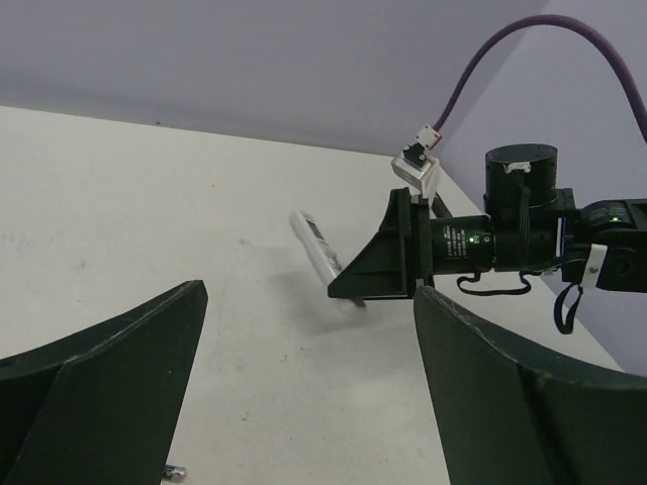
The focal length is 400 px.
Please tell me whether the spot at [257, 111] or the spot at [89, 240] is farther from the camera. the spot at [257, 111]
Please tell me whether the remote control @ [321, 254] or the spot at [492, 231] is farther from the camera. the remote control @ [321, 254]
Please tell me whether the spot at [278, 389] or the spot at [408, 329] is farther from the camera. the spot at [408, 329]
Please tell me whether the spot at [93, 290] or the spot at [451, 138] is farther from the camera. the spot at [451, 138]
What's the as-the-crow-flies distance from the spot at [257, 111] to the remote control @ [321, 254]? ~42.2 cm
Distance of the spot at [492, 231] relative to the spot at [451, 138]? ~74.7 cm
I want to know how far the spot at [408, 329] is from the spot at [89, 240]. ~41.3 cm
